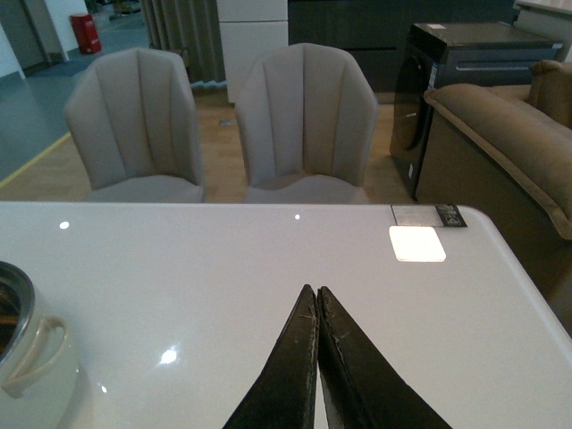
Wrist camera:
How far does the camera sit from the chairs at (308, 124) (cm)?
Looks like 122.1 centimeters.
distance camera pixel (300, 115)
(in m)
Somewhere near 1.216 meters.
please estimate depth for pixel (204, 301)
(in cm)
About 55.2 centimeters from the camera.
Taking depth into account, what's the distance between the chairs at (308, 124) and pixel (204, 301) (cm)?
roughly 83.3 centimeters
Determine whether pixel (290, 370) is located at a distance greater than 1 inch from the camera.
yes
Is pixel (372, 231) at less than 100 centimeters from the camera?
yes
